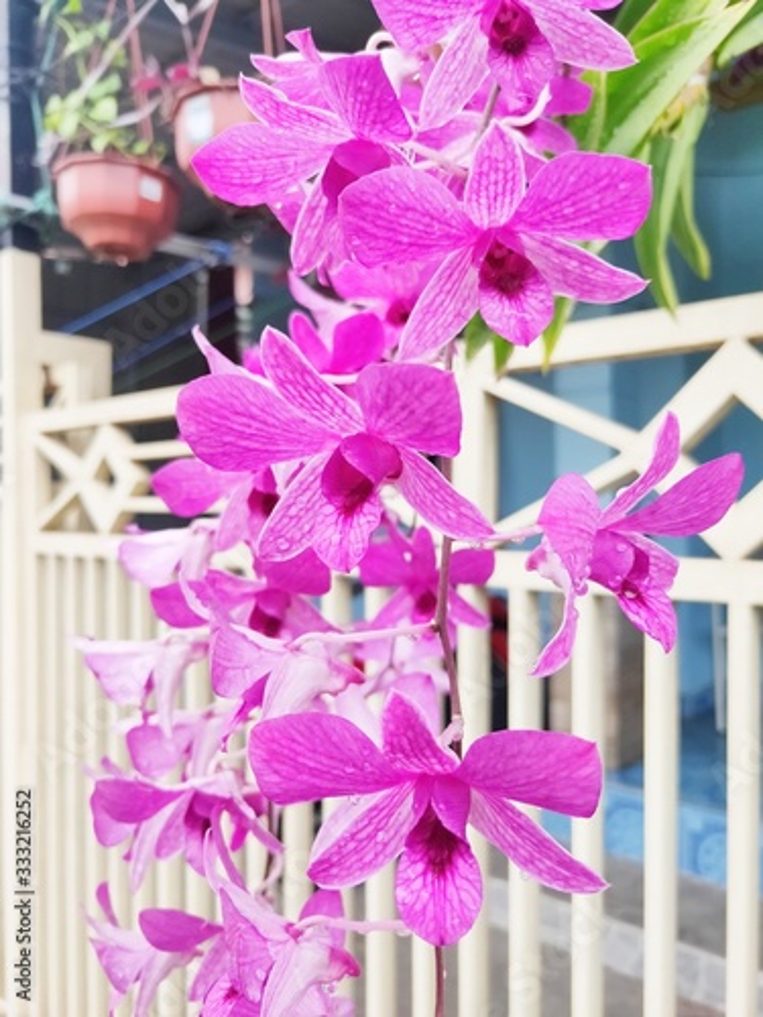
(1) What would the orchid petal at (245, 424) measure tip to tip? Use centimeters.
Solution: 3.4 centimeters
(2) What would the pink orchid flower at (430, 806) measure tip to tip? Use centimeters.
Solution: 7.0 centimeters
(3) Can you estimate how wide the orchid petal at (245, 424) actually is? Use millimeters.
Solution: 20 millimeters
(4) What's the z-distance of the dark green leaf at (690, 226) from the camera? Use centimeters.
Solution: 47.7 centimeters
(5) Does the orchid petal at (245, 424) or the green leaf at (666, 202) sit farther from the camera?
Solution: the green leaf
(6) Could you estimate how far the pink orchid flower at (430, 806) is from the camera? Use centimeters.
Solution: 30.2 centimeters
